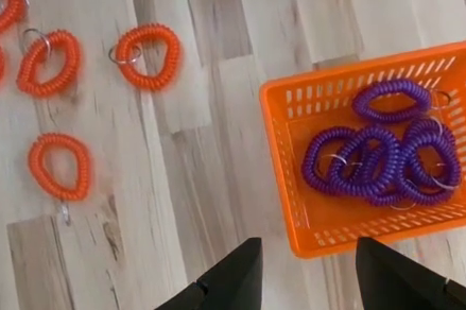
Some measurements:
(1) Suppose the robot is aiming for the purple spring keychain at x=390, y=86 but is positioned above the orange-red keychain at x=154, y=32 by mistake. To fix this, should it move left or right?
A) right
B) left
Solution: A
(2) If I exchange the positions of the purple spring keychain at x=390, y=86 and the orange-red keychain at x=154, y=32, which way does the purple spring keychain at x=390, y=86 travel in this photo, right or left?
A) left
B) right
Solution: A
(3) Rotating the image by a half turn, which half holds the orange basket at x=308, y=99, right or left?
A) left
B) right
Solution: A
